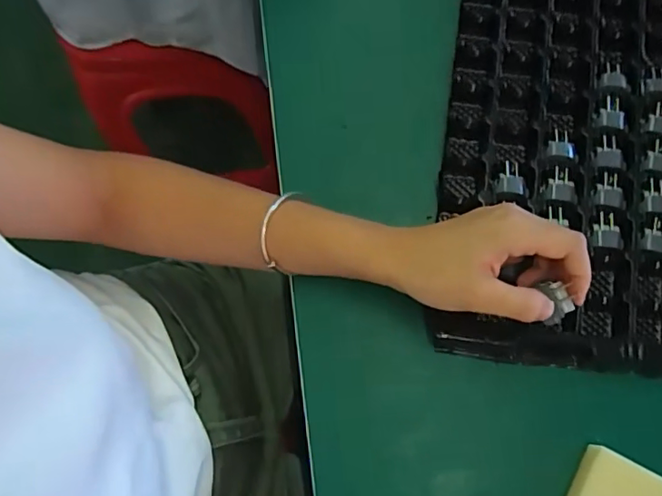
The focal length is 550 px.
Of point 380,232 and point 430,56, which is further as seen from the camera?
point 430,56

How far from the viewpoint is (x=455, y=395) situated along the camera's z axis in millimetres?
395

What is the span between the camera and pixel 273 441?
543 mm

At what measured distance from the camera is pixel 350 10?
0.70 meters

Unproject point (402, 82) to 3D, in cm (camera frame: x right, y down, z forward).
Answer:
(10.2, -22.3, 76.1)

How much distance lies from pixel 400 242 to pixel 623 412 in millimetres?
209

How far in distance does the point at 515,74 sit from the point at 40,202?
1.209 ft

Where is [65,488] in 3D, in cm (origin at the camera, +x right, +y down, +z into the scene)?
(-11.6, 10.7, 24.7)

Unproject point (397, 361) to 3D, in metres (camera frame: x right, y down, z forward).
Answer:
(0.052, 0.087, 0.409)

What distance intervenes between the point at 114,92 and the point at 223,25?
237 millimetres

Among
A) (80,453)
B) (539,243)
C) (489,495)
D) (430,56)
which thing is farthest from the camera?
(430,56)

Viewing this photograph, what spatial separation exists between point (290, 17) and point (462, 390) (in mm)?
532

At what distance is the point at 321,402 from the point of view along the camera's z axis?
41.2 cm

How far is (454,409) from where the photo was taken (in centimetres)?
39.2

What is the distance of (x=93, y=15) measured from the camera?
2.522ft

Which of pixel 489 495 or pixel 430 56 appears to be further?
pixel 430 56

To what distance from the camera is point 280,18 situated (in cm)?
72.5

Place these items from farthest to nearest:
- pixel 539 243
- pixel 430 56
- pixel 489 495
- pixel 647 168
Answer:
pixel 430 56
pixel 647 168
pixel 489 495
pixel 539 243

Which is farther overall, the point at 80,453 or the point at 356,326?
the point at 356,326

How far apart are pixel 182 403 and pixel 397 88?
52.8cm

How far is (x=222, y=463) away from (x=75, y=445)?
0.23 m

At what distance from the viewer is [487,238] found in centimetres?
33.9

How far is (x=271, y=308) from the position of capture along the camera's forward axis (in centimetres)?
56.6
